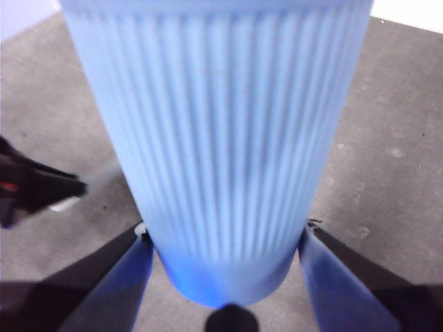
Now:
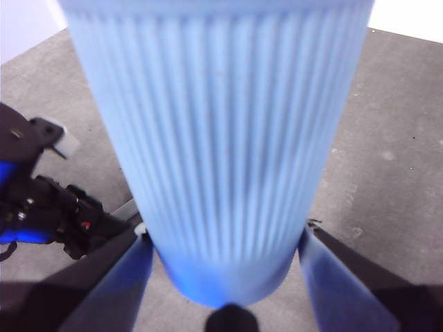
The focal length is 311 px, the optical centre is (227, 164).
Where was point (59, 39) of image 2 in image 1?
[56, 21]
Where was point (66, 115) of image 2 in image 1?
[62, 101]
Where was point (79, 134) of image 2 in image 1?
[76, 122]
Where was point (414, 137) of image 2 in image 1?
[423, 134]
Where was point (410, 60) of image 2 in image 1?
[421, 53]
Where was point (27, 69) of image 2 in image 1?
[21, 52]
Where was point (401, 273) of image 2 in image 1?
[408, 276]
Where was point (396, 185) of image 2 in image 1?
[405, 184]
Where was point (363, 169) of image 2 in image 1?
[371, 166]
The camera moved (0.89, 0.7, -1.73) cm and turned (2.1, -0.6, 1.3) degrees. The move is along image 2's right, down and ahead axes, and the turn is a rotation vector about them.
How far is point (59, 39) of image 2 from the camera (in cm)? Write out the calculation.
Match in image 1: (56, 21)
Lens distortion: small
Corrected for the turn = (56, 21) rotated by (-2.1, 0.6, -1.3) degrees = (60, 39)
Parallax in x = 60 - 59 = 1 px, too small to triangulate
Depth by eye ≈ 72.3 cm
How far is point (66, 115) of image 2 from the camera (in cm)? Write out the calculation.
Match in image 1: (62, 101)
Lens distortion: small
Corrected for the turn = (62, 101) rotated by (-2.1, 0.6, -1.3) degrees = (66, 117)
Parallax in y = 117 - 115 = 2 px, too small to triangulate
Depth by eye ≈ 55.4 cm
